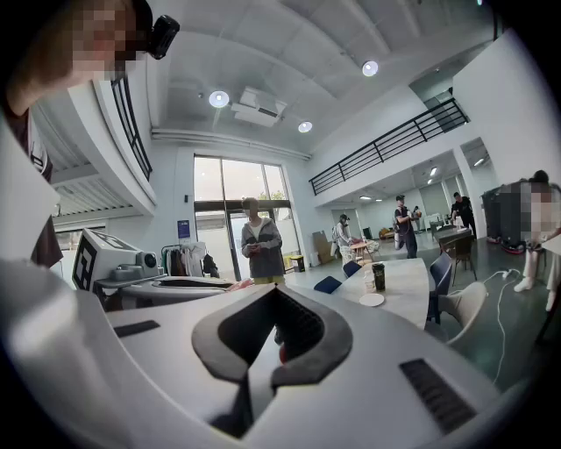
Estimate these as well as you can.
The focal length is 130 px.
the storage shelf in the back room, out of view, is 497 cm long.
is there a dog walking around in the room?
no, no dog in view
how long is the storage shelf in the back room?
the storage shelf in the back room is 497 cm long.
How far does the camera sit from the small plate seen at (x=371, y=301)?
around 65 centimeters
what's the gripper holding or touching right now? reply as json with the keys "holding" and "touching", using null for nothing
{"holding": null, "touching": null}
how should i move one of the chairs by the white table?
hold it firmly by the backrest and lift it a little so it doesn't scrape the floor or snag the white cable.
